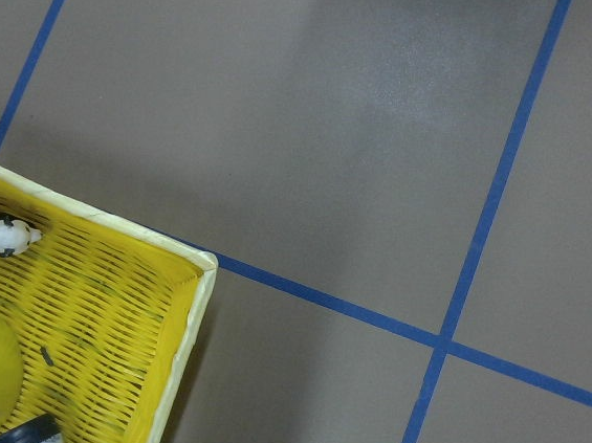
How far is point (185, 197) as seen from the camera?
15.37 inches

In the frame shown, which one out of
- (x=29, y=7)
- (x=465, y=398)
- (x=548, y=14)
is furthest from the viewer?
(x=29, y=7)

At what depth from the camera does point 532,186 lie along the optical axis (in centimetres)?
37.2

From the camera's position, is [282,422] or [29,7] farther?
[29,7]

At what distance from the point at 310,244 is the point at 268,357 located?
0.304ft

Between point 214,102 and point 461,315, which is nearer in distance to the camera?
point 461,315

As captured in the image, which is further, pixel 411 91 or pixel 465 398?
pixel 411 91

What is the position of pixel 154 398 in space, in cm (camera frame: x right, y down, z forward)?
(-9.3, 11.7, 31.7)

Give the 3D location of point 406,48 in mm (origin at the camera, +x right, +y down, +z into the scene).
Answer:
(89, -140, 391)

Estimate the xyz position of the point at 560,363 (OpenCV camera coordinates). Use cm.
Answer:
(19.5, 10.5, 35.7)

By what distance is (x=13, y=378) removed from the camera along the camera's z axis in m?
0.364

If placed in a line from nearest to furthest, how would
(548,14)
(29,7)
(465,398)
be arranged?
1. (465,398)
2. (548,14)
3. (29,7)

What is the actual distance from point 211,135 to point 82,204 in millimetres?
120

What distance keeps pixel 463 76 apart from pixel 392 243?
145mm

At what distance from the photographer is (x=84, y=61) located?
41.0cm

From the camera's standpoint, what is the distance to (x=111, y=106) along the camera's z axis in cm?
40.3

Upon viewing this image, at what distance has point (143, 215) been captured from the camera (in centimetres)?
39.1

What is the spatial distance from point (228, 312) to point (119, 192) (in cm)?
13.4

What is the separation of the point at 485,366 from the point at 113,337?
0.282m

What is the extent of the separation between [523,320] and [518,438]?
0.279 ft

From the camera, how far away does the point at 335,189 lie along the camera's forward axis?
1.256ft

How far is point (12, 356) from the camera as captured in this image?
0.366 meters

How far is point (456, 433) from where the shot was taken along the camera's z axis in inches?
14.06
